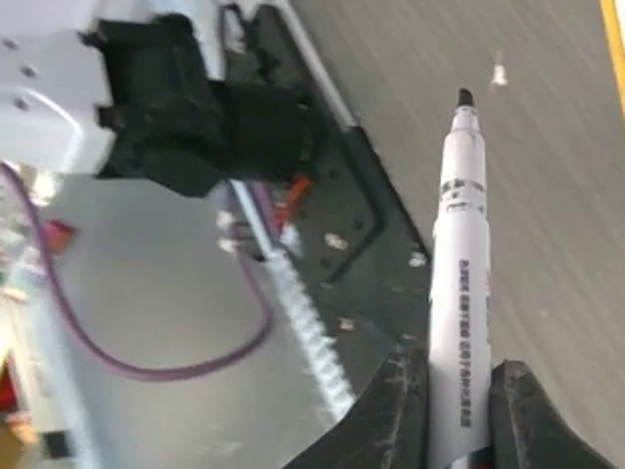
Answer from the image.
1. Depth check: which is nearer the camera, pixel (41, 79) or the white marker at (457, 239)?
white marker at (457, 239)
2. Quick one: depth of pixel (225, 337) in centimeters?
67.6
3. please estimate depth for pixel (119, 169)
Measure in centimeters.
50.4
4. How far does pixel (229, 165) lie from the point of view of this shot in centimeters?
53.6
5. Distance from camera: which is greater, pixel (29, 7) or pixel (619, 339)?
pixel (29, 7)
